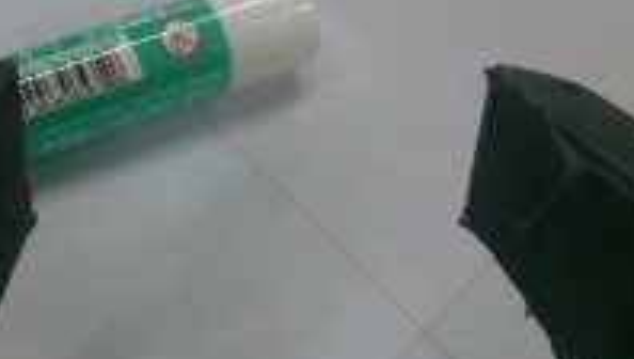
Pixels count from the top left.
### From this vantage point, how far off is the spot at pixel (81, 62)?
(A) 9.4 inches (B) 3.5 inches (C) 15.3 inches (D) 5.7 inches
(D) 5.7 inches

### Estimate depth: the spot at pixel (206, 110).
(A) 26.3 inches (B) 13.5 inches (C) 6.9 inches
(C) 6.9 inches

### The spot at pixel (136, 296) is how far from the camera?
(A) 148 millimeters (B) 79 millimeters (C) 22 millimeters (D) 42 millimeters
(A) 148 millimeters

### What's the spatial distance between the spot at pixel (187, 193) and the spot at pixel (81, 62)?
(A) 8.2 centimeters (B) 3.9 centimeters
(B) 3.9 centimeters

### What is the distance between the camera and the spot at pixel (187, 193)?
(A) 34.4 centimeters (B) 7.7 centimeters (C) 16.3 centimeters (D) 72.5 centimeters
(C) 16.3 centimeters

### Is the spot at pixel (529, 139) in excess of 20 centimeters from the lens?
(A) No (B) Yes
(A) No

